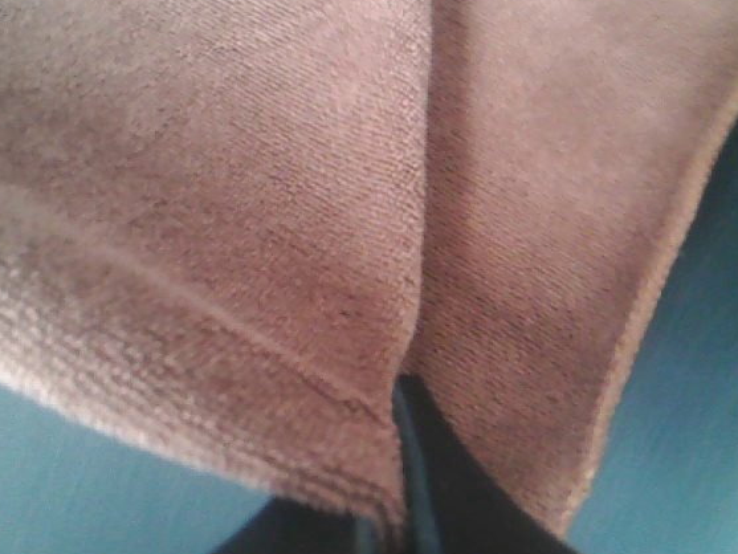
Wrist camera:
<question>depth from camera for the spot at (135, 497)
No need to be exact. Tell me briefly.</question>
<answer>I'd say 293 millimeters.</answer>
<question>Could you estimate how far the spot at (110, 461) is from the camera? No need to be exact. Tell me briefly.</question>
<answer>Roughly 290 millimeters from the viewpoint.</answer>
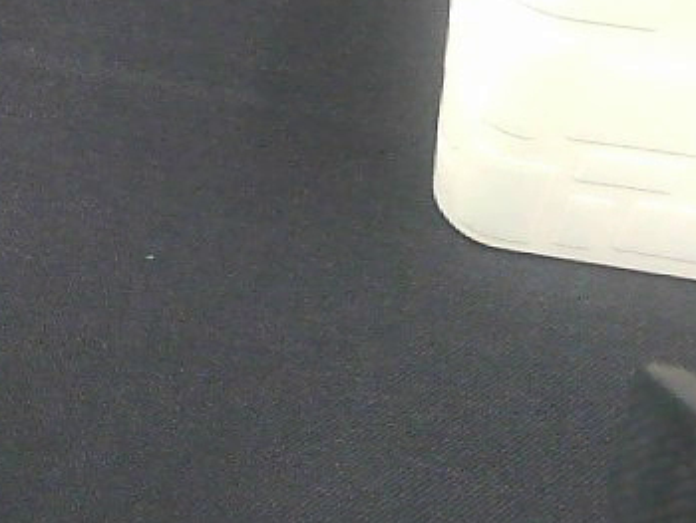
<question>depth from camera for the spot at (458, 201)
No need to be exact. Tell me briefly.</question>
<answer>I'd say 429 millimeters.</answer>
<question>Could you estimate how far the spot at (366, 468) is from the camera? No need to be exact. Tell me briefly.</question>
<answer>Roughly 378 millimeters from the viewpoint.</answer>
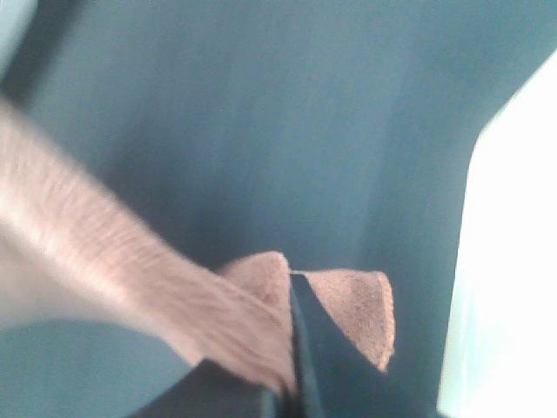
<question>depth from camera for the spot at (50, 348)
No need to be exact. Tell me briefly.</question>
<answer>I'd say 378 millimeters.</answer>
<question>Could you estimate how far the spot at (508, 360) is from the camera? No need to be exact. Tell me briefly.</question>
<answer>Roughly 405 millimeters from the viewpoint.</answer>
